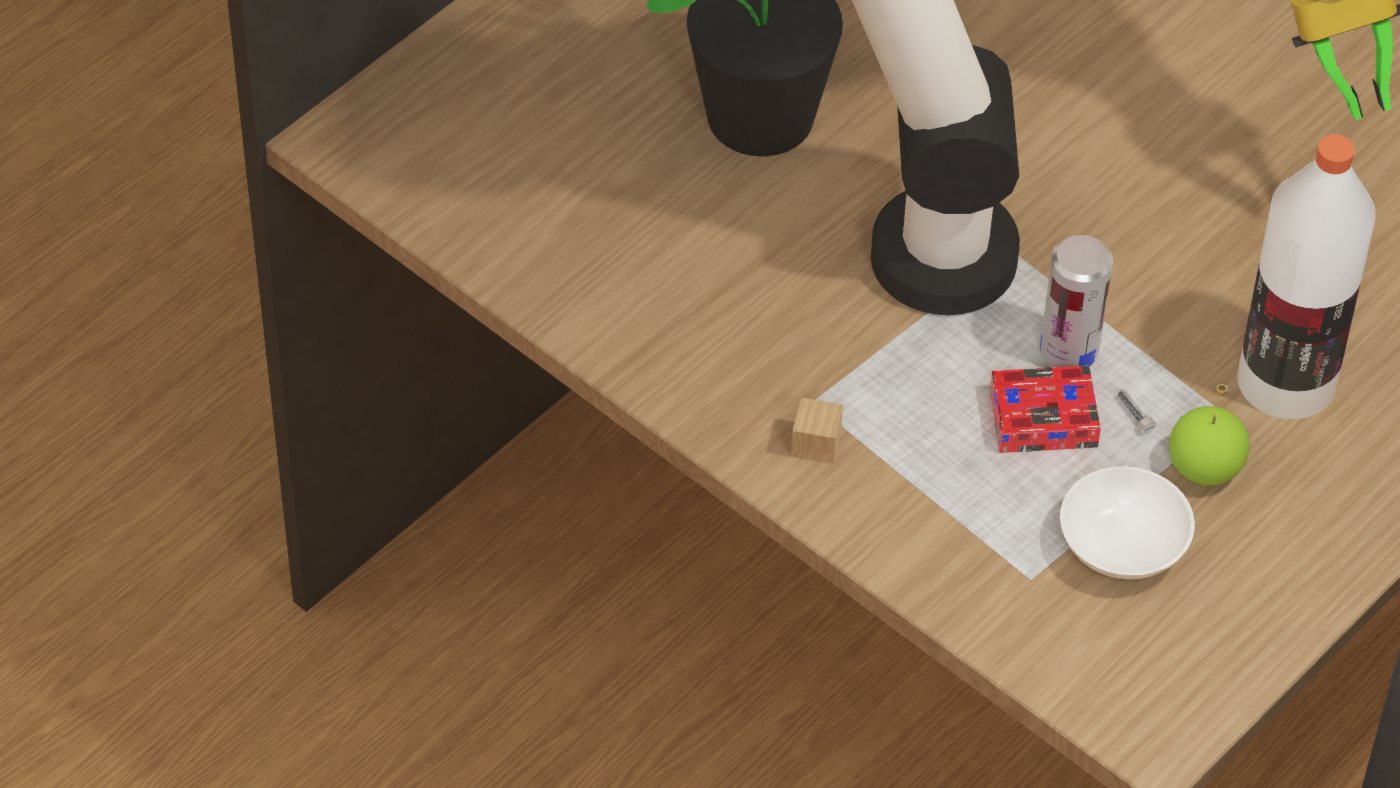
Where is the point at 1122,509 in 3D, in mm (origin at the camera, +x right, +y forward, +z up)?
(364, 3493, -100)

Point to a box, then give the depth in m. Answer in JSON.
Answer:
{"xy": [1044, 409], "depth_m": 3.530}

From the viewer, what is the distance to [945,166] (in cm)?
348.0

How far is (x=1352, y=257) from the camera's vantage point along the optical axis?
3.398 metres

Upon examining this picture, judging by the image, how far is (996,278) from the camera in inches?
142.21

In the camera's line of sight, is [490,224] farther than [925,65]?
Yes

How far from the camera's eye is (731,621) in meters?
4.329

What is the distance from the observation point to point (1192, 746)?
11.000 feet

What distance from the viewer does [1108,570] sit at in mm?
3418

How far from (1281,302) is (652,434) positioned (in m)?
0.557

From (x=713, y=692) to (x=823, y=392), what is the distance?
77.3 centimetres

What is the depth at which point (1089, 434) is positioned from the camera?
3523mm

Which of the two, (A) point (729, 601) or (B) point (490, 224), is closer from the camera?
(B) point (490, 224)

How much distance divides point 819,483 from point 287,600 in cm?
99.8

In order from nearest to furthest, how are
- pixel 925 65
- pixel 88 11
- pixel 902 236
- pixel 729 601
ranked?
1. pixel 925 65
2. pixel 902 236
3. pixel 729 601
4. pixel 88 11

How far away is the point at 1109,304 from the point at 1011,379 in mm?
148

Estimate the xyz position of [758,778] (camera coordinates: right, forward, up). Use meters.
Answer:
(0.061, 4.208, -0.399)

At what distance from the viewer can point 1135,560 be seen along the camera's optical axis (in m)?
3.462

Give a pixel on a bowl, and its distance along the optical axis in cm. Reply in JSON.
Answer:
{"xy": [1127, 522], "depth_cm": 348.6}
